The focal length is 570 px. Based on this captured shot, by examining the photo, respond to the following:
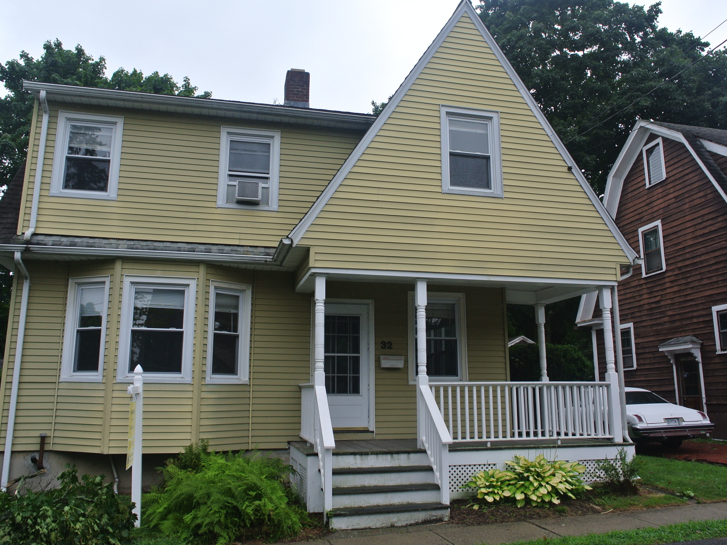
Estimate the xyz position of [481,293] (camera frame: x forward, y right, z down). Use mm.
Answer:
(10779, 2252, 394)

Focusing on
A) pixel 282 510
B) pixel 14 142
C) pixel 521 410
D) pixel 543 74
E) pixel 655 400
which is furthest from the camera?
pixel 543 74

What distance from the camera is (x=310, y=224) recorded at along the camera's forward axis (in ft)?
27.0

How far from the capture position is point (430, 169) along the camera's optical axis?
9.11 metres

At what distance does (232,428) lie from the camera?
9.22 metres

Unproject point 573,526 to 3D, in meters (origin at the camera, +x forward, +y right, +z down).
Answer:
(6.78, 2.52, 3.06)

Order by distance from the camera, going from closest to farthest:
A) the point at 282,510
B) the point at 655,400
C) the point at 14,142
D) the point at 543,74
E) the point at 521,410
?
the point at 282,510 → the point at 521,410 → the point at 655,400 → the point at 14,142 → the point at 543,74

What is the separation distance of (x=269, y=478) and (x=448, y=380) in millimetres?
3960

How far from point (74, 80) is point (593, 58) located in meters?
23.4

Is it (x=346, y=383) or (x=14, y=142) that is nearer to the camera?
(x=346, y=383)

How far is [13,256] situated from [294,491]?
5.64m

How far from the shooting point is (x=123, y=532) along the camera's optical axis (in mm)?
6225

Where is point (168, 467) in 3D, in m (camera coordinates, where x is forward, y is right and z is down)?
(7.54, -2.58, 2.59)

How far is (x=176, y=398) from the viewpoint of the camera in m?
8.93

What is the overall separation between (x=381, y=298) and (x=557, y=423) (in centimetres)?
361

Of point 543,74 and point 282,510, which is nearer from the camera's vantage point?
point 282,510

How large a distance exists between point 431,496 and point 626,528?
2.32m

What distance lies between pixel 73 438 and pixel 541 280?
7727mm

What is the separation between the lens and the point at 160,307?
929 cm

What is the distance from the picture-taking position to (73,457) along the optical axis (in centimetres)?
894

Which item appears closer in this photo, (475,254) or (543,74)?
(475,254)

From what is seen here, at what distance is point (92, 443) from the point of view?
8.68 meters

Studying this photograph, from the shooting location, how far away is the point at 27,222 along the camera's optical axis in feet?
30.5
